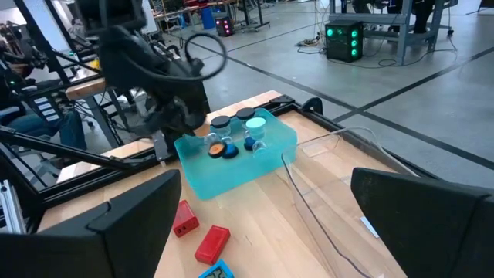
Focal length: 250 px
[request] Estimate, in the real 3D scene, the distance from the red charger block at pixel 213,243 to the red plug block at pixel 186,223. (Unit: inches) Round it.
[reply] about 3 inches
